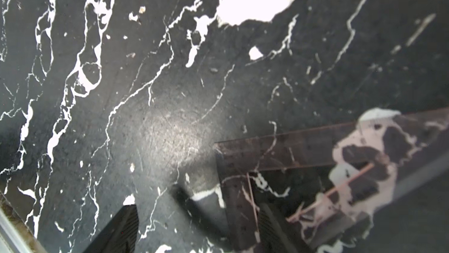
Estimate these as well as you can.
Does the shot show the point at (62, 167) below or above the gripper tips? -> above
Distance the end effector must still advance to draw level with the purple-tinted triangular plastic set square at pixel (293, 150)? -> 0.4 inches
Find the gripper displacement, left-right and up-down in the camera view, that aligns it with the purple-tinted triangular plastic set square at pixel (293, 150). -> right: 1.7 inches; up: 1.1 inches
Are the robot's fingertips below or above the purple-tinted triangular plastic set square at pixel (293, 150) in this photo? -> below
